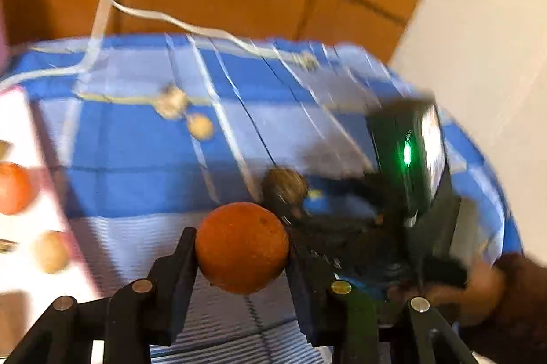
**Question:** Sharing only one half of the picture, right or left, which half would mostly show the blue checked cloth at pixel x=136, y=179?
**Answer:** Left

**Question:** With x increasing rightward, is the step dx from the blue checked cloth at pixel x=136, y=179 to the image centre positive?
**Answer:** Yes

